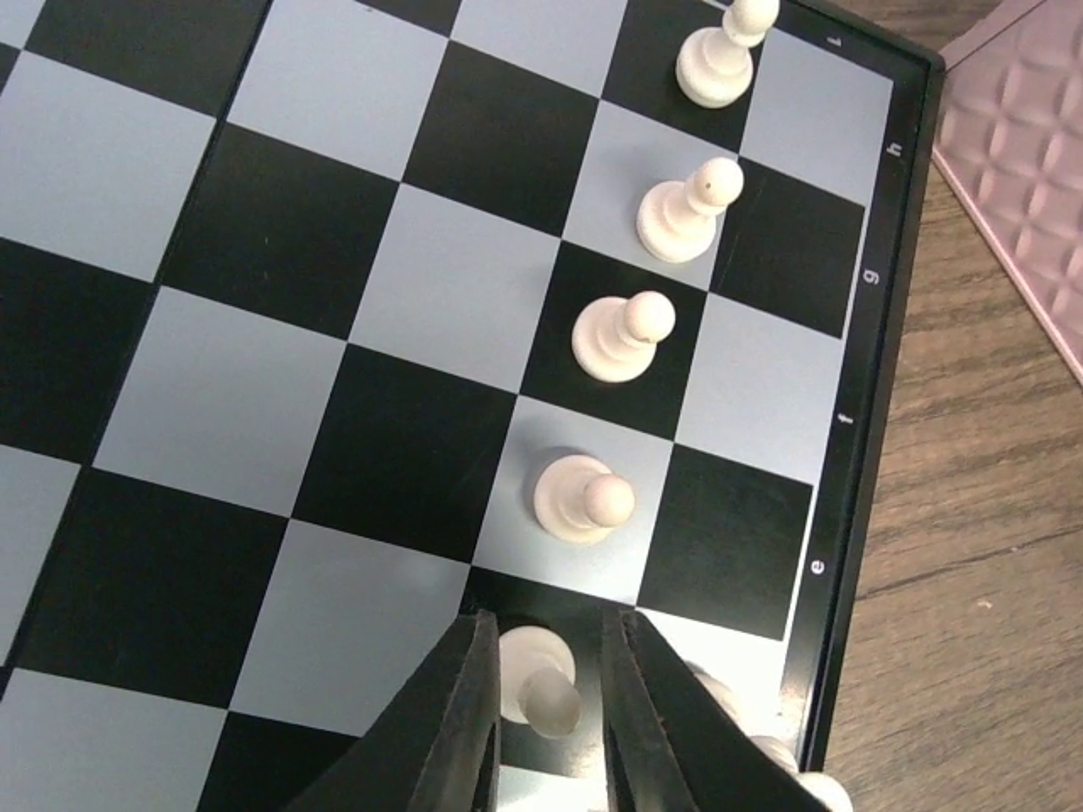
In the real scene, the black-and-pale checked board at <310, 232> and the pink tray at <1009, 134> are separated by 158 mm, point to point.
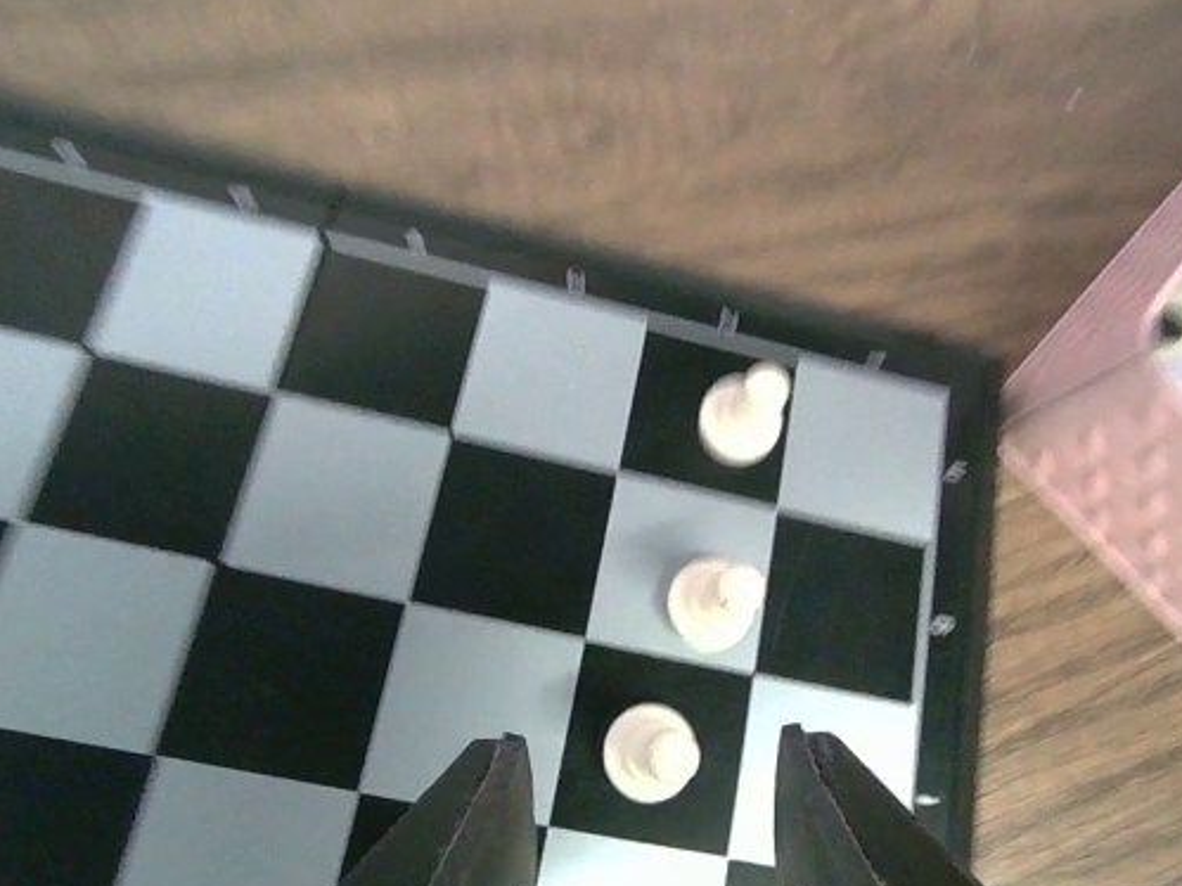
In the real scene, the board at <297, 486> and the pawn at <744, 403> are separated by 81 mm, point to point.
